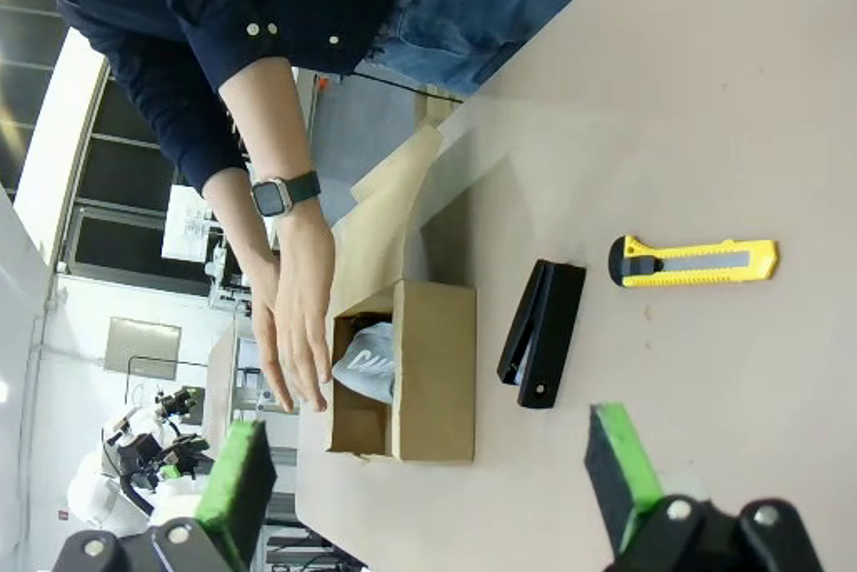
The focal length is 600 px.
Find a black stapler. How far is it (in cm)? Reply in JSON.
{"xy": [539, 339], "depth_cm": 46.7}
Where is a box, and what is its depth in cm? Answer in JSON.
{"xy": [427, 422], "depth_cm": 57.4}
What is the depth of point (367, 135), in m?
3.922
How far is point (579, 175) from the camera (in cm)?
49.8
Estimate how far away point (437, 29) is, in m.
0.786
